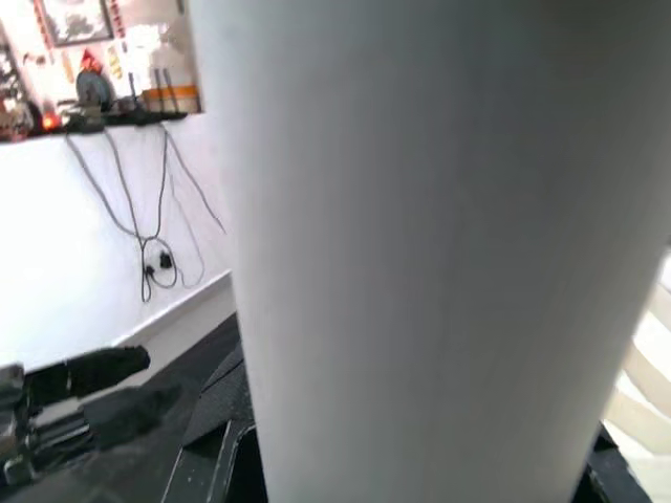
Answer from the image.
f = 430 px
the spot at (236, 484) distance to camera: 6.1 cm
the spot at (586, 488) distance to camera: 6.2 cm
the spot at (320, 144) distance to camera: 4.5 cm
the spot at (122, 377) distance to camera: 28.7 cm
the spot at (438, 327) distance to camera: 4.8 cm
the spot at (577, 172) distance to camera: 4.2 cm
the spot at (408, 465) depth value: 5.7 cm
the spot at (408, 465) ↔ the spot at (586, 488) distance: 2.8 cm
